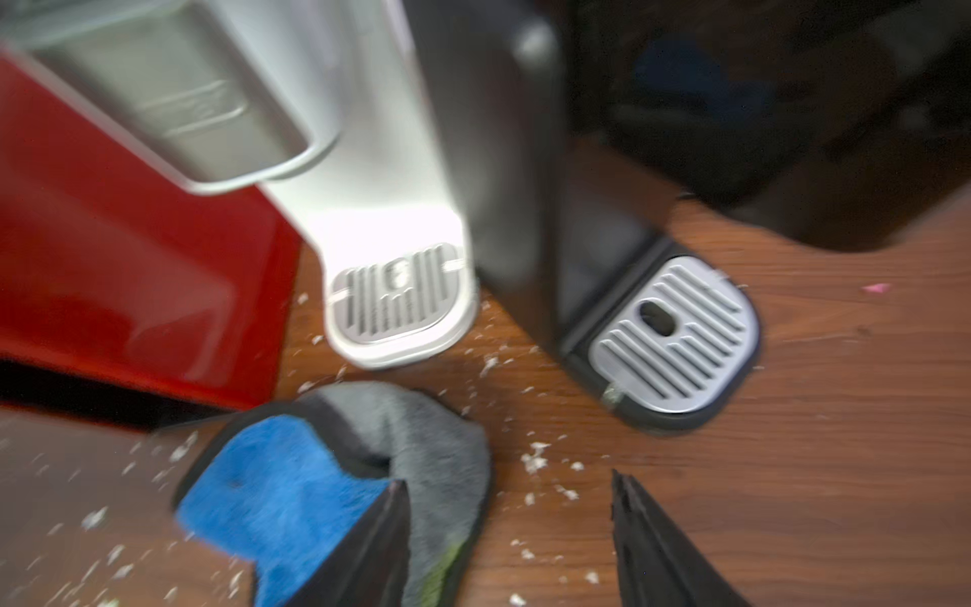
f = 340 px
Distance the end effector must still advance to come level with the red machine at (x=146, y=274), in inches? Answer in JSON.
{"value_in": 4.7}

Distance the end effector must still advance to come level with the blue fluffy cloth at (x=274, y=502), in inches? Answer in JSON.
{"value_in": 2.1}

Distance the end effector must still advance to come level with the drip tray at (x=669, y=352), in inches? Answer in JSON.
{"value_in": 4.3}

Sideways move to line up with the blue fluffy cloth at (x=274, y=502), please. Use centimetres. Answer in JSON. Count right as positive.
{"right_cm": -11.9}

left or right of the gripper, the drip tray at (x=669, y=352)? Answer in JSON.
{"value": "right"}

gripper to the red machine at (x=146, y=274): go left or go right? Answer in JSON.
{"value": "left"}

